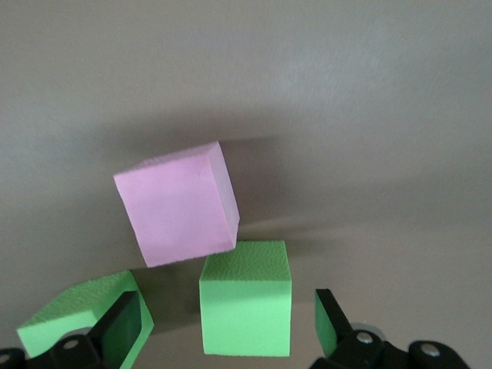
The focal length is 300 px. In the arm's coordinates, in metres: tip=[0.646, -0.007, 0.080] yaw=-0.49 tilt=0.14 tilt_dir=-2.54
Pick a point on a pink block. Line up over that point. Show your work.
Pink block: at (177, 195)
Where the gripper would land: (240, 233)
Error right in the picture ~ -0.032 m
Error up in the picture ~ 0.049 m
Picture right, in the arm's axes = (cos(yaw), sin(yaw)) = (cos(-0.49), sin(-0.49)) = (0.882, -0.471)
Picture up, in the arm's axes = (-sin(yaw), cos(yaw)) = (0.471, 0.882)
Move = error right * picture right + error up * picture up = -0.032 * (0.882, -0.471) + 0.049 * (0.471, 0.882) = (-0.005, 0.058) m
Target = tip + move = (0.646, -0.007) + (-0.005, 0.058) = (0.641, 0.051) m
Length of the move = sqrt((-0.005)**2 + 0.058**2) = 0.058 m
Already lined up (within 0.02 m)? 0.058 >= 0.02, so no
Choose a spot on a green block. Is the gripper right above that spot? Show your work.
Green block: at (244, 280)
Where the gripper would land: (240, 233)
Error right in the picture ~ 0.007 m
Error up in the picture ~ -0.011 m
Picture right, in the arm's axes = (cos(yaw), sin(yaw)) = (cos(-0.49), sin(-0.49)) = (0.882, -0.471)
Picture up, in the arm's axes = (-sin(yaw), cos(yaw)) = (0.471, 0.882)
Move = error right * picture right + error up * picture up = 0.007 * (0.882, -0.471) + (-0.011) * (0.471, 0.882) = (0.001, -0.013) m
Target = tip + move = (0.646, -0.007) + (0.001, -0.013) = (0.647, -0.020) m
Length of the move = sqrt(0.001**2 + (-0.013)**2) = 0.013 m
Lined up (within 0.02 m)? 0.013 < 0.02, so yes
